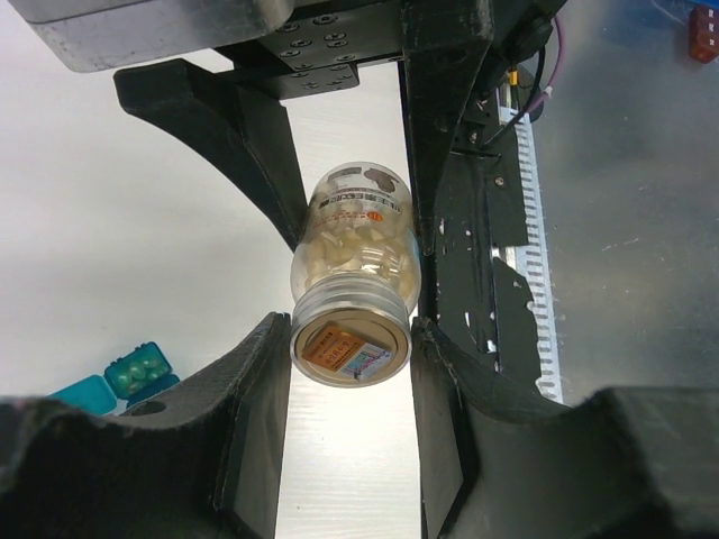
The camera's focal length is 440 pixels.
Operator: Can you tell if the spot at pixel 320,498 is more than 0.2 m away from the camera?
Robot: yes
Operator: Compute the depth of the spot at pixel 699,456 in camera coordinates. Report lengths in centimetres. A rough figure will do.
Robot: 3 cm
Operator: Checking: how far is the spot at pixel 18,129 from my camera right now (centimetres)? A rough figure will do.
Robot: 36 cm
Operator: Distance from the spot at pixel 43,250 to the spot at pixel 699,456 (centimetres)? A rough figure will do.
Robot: 41 cm
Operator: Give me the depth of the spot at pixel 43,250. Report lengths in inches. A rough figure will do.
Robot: 13 in
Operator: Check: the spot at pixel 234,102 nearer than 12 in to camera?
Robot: yes
